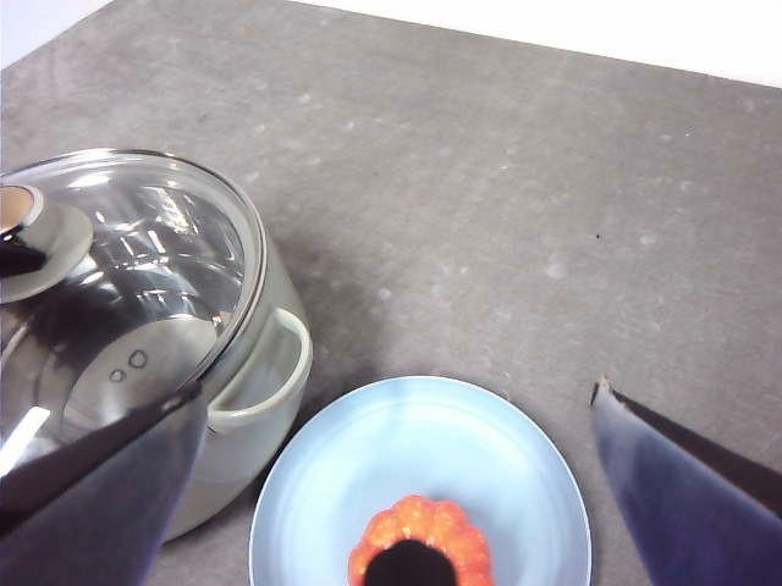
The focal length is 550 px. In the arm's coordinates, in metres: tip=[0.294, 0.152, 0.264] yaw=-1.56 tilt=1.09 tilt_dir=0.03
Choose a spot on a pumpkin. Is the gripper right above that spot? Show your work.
Pumpkin: pixel (438, 524)
Where the gripper would land: below the image
Gap right in the image ≈ 0.015 m
Gap up in the image ≈ 0.032 m
Image right, in the arm's axes = (cos(yaw), sin(yaw)) = (cos(-1.56), sin(-1.56)) = (0.011, -1.000)
Image up, in the arm's axes = (-sin(yaw), cos(yaw)) = (1.000, 0.011)
Move = gap right × image right + gap up × image up = 0.015 × (0.011, -1.000) + 0.032 × (1.000, 0.011) = (0.032, -0.015) m
Target = tip + move = (0.294, 0.152) + (0.032, -0.015) = (0.326, 0.137) m
Length of the move = √(0.032² + (-0.015)²) = 0.035 m
Lined up (within 0.02 m)? 0.035 ≥ 0.02, so no
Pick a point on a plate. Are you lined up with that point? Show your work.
Plate: pixel (438, 438)
Where the gripper would land: below the image
Gap right in the image ≈ 0.019 m
Gap up in the image ≈ 0.105 m
Image right, in the arm's axes = (cos(yaw), sin(yaw)) = (cos(-1.56), sin(-1.56)) = (0.011, -1.000)
Image up, in the arm's axes = (-sin(yaw), cos(yaw)) = (1.000, 0.011)
Move = gap right × image right + gap up × image up = 0.019 × (0.011, -1.000) + 0.105 × (1.000, 0.011) = (0.105, -0.018) m
Target = tip + move = (0.294, 0.152) + (0.105, -0.018) = (0.399, 0.134) m
Length of the move = √(0.105² + (-0.018)²) = 0.107 m
Lined up (within 0.02 m)? 0.107 ≥ 0.02, so no
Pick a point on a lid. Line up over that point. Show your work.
Lid: pixel (131, 249)
Where the gripper would land: below the image
Gap right in the image ≈ -0.206 m
Gap up in the image ≈ 0.224 m
Image right, in the arm's axes = (cos(yaw), sin(yaw)) = (cos(-1.56), sin(-1.56)) = (0.011, -1.000)
Image up, in the arm's axes = (-sin(yaw), cos(yaw)) = (1.000, 0.011)
Move = gap right × image right + gap up × image up = -0.206 × (0.011, -1.000) + 0.224 × (1.000, 0.011) = (0.222, 0.208) m
Target = tip + move = (0.294, 0.152) + (0.222, 0.208) = (0.516, 0.360) m
Length of the move = √(0.222² + 0.208²) = 0.304 m
Already lined up (within 0.02 m)? 0.304 ≥ 0.02, so no
